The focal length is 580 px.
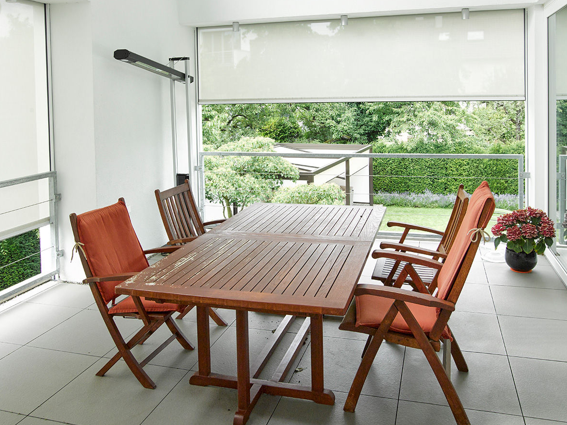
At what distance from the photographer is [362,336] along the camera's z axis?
140 inches

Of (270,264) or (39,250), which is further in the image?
(39,250)

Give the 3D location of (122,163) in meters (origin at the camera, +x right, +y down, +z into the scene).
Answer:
(-1.49, -0.45, 5.32)

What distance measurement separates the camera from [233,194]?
7.76 metres

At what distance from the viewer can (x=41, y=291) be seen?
15.5ft

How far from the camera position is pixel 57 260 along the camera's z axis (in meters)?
4.98

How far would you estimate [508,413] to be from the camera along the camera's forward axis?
266 cm

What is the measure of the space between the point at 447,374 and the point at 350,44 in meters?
4.58

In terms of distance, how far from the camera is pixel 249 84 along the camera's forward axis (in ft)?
22.1

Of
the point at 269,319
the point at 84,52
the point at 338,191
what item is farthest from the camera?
the point at 338,191

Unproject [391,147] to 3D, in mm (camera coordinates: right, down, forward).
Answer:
(2559, -1554, 13639)

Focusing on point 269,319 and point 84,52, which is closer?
point 269,319

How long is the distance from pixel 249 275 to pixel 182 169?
4230 millimetres

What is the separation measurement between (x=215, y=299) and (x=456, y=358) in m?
1.44

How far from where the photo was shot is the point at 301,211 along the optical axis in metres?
4.59

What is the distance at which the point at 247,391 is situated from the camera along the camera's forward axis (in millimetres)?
2646

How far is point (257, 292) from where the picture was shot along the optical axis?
2453 millimetres

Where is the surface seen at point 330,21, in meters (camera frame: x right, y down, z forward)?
(0.52, -2.13, 6.41)

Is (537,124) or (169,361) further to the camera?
(537,124)

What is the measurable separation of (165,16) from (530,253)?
14.2 ft

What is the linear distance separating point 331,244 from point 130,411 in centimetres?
141

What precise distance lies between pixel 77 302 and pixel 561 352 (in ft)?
11.1

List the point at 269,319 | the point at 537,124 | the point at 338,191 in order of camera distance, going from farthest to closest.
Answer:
the point at 338,191 > the point at 537,124 > the point at 269,319
